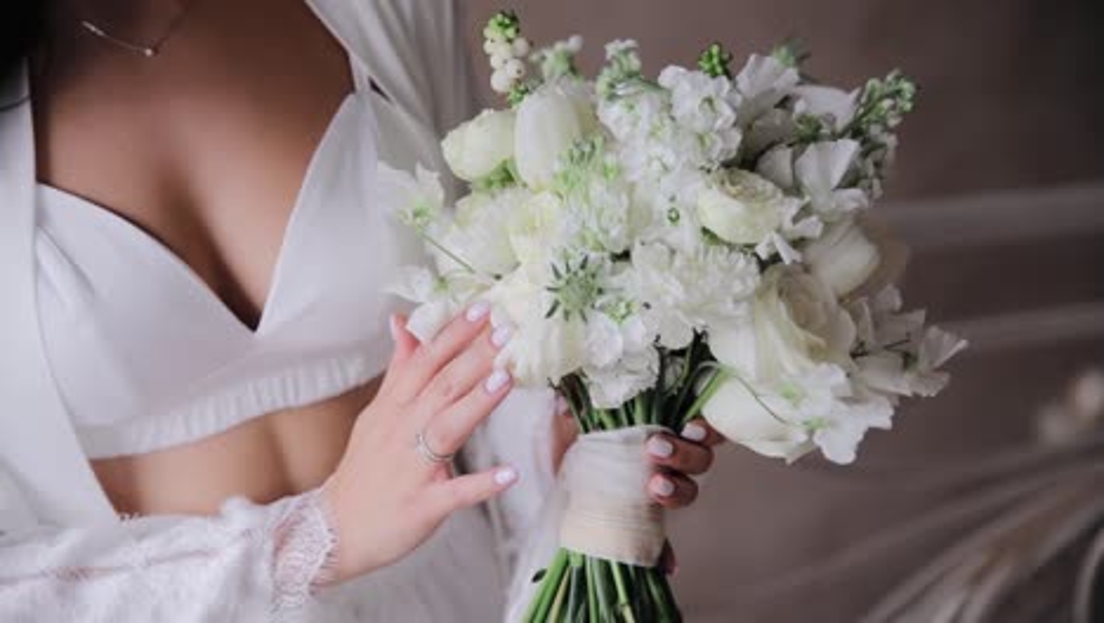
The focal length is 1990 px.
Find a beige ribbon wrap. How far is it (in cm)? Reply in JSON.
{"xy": [612, 499], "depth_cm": 115.6}
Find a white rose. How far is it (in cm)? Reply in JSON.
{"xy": [786, 329], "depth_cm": 107.9}
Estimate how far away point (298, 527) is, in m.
1.280
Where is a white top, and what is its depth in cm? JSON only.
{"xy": [187, 336], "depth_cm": 134.5}
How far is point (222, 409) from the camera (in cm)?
138.7
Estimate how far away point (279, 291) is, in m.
1.365
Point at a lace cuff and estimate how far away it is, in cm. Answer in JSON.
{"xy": [303, 551], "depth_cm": 126.9}
